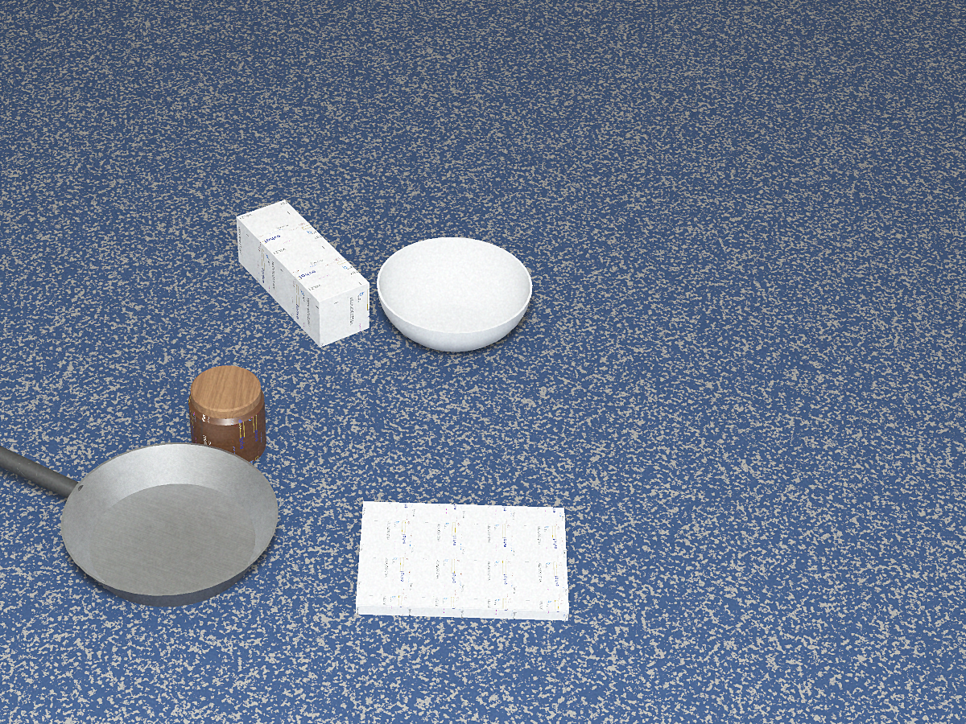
The bowl at (454, 293) lies at roughly 2.43 meters from the camera.
From the viewpoint of this photo, the pan at (163, 520) is 2.10 meters away.
Measured in 3D, the distance from the jar at (229, 411) to the surface at (552, 561) is 0.41 meters.
The surface at (273, 290) appears at a camera distance of 2.41 meters.
Comparing how far the surface at (116, 331) and the surface at (421, 581) are from the camera, the farther is the surface at (116, 331).
The box at (303, 273) and the pan at (163, 520) sit about 0.41 meters from each other.
The segment joining the surface at (210, 425) and the bowl at (454, 293) has a length of 0.45 meters.
Seen from the camera, the jar at (229, 411) lies at a depth of 2.11 meters.
